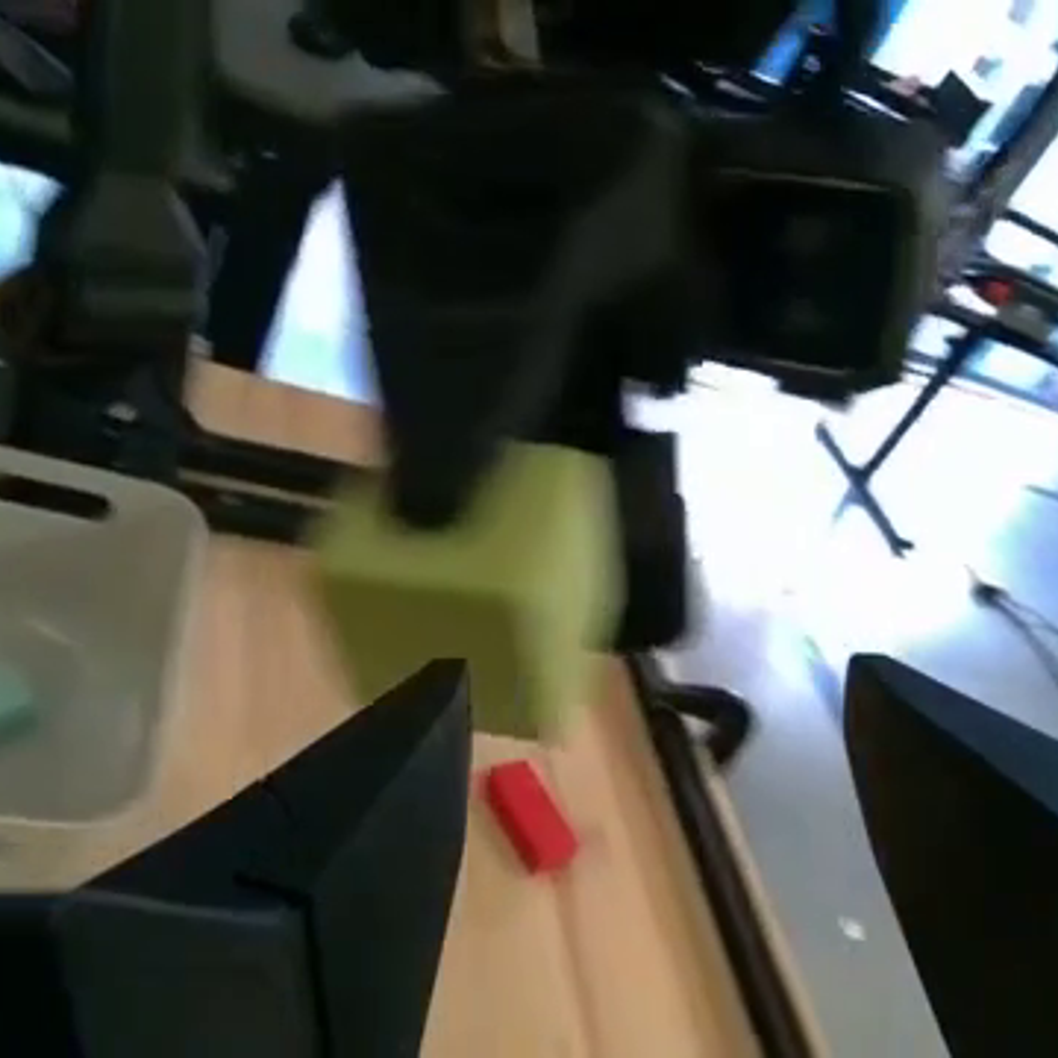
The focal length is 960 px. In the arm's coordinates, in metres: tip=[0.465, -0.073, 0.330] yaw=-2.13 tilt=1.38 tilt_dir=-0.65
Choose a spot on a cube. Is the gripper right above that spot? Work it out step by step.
Cube: at (489, 589)
Where the gripper would land: below the picture
Offset right in the picture: about -0.022 m
Offset up in the picture: about 0.012 m
Picture right, in the arm's axes = (cos(yaw), sin(yaw)) = (cos(-2.13), sin(-2.13)) = (-0.531, -0.848)
Picture up, in the arm's axes = (-sin(yaw), cos(yaw)) = (0.848, -0.531)
Move = offset right * picture right + offset up * picture up = -0.022 * (-0.531, -0.848) + 0.012 * (0.848, -0.531) = (0.022, 0.012) m
Target = tip + move = (0.465, -0.073) + (0.022, 0.012) = (0.487, -0.061) m
Length of the move = sqrt(0.022^2 + 0.012^2) = 0.025 m
Lined up (within 0.02 m)? 0.025 >= 0.02, so no
